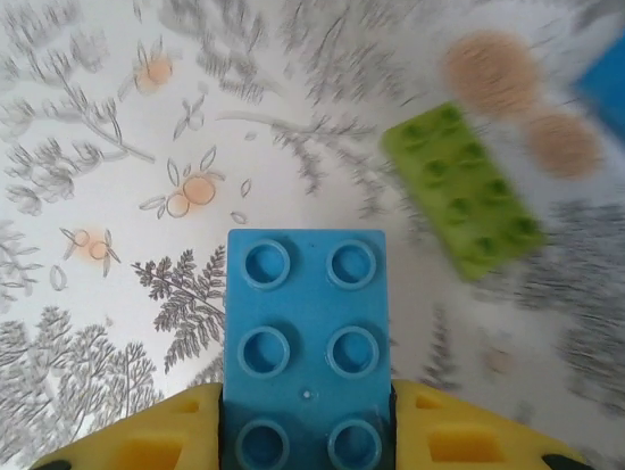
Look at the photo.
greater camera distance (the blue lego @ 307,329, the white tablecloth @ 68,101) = The white tablecloth.
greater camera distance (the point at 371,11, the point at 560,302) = The point at 371,11.
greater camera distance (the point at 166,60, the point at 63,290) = The point at 166,60.
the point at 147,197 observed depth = 16.9 cm.
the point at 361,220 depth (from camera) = 16.8 cm.
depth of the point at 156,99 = 18.1 cm.
